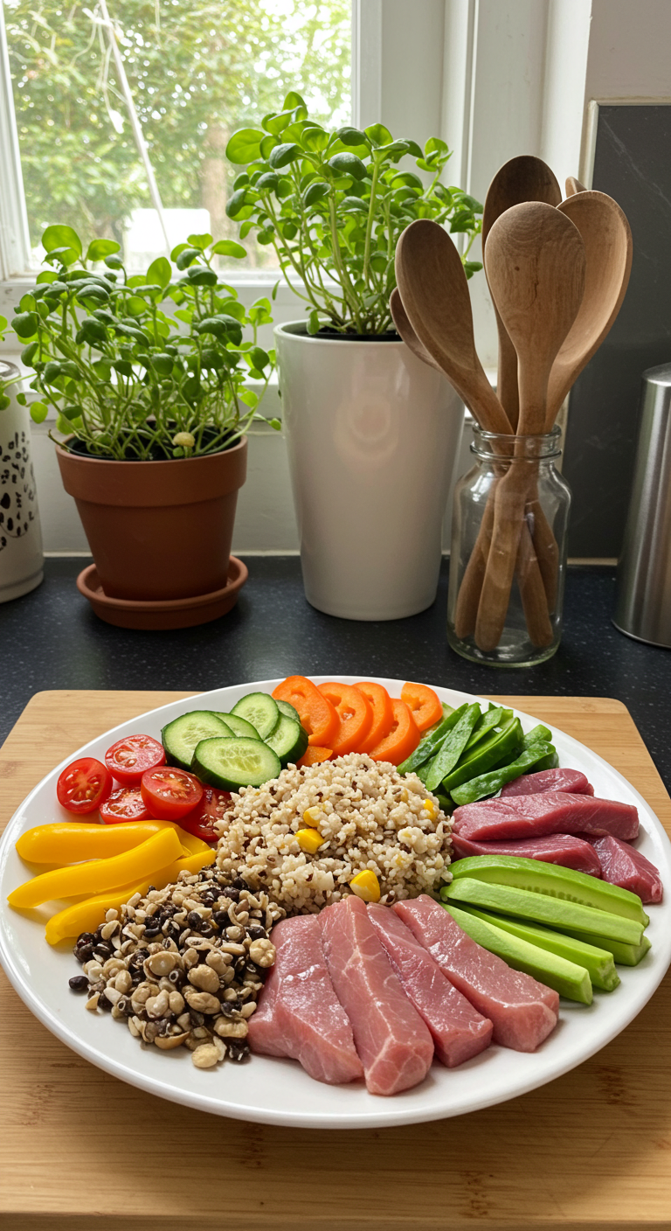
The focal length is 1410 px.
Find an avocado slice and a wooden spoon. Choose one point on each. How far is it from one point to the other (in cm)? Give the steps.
Avocado slice: pixel (542, 910), depth ~ 67.3 cm
Wooden spoon: pixel (535, 335), depth ~ 85.9 cm
Difference across the image ~ 31.1 cm
Depth difference = 85.9 - 67.3 = 18.6 cm
Straight-line distance = sqrt(difference across the image**2 + depth difference**2) = sqrt(31.1**2 + 18.6**2) = 36.2 cm
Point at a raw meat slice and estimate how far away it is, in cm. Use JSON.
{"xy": [373, 1001], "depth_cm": 62.0}
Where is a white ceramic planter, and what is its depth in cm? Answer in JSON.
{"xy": [366, 469], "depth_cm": 97.6}
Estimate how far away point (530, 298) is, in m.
0.84
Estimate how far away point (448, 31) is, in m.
1.12
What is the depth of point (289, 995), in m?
0.63
